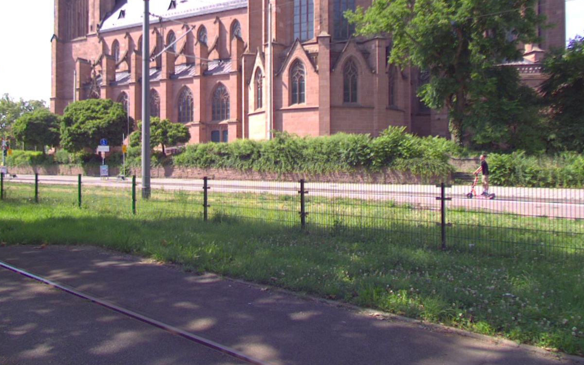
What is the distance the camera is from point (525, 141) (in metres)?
33.7

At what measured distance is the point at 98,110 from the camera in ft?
157

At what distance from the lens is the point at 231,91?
55.1 meters

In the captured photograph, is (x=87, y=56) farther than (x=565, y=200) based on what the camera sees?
Yes

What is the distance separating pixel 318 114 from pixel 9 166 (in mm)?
42696

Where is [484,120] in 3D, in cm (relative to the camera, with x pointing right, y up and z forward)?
(1225, 394, 3331)

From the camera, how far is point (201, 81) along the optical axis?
57215 mm

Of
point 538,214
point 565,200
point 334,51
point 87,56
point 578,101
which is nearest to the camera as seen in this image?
point 538,214

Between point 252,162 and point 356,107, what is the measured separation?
1068cm

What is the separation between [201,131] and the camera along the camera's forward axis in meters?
57.2

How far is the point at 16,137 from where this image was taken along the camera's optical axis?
173ft

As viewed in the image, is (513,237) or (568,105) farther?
(568,105)

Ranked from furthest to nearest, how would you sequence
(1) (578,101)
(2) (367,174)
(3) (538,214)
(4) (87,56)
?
(4) (87,56) > (1) (578,101) > (2) (367,174) > (3) (538,214)

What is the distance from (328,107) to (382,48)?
6.95m

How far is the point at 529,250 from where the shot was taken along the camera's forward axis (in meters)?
8.03

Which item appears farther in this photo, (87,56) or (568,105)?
(87,56)

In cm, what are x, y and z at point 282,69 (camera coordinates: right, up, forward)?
(-83, 964, 4236)

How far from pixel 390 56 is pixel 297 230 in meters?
37.1

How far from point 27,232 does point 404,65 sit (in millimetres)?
41637

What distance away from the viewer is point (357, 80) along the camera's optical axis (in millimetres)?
42121

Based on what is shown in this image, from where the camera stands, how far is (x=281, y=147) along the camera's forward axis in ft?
116

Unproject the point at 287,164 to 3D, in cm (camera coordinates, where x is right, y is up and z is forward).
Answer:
(-39, 127, 3554)

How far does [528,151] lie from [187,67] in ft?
142
